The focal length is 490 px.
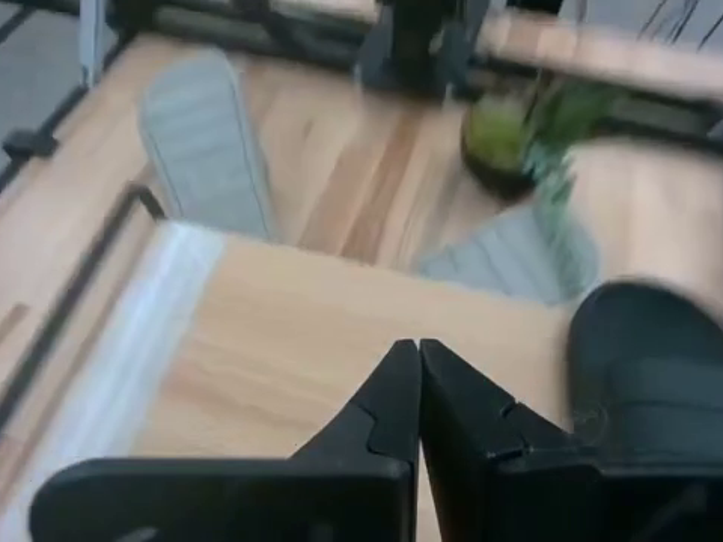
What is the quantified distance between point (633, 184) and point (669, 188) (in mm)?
36

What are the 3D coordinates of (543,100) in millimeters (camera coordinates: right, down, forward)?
(161, -152, 431)

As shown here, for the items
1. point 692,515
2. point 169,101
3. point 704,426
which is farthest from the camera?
point 169,101

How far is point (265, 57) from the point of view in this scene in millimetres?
601

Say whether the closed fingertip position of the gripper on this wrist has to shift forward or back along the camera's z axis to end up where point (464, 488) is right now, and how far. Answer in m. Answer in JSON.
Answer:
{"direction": "back", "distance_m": 0.039}

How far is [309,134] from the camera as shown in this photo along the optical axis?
536mm

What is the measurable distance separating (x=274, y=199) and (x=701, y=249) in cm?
41.2

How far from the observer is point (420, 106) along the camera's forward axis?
21.47 inches

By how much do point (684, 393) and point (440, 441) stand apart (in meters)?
0.179

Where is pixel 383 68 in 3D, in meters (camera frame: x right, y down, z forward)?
(0.024, -0.225, 0.544)

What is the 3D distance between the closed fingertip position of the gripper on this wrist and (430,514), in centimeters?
15.2

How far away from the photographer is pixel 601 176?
49.5 cm

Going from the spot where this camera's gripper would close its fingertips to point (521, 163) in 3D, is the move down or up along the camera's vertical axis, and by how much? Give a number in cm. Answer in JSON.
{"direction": "up", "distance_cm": 11.3}

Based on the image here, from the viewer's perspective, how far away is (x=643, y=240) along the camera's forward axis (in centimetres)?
45.8

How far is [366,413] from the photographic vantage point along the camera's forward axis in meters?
0.070

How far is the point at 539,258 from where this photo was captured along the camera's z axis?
39.2 centimetres

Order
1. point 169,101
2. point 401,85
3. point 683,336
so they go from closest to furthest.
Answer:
point 683,336, point 169,101, point 401,85

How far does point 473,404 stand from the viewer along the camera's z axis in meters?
0.073

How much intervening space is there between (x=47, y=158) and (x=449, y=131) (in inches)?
17.10

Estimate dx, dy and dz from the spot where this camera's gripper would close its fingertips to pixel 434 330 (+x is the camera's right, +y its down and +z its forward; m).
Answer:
(0.028, 0.014, 0.164)

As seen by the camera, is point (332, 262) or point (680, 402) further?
point (332, 262)

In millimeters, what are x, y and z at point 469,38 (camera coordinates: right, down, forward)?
(116, -251, 526)

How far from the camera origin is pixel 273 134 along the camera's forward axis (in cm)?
53.9

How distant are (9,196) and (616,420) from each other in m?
0.576

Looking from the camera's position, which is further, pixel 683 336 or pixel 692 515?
pixel 683 336

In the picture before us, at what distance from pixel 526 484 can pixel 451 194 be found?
0.449 meters

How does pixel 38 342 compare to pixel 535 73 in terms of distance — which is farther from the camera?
pixel 535 73
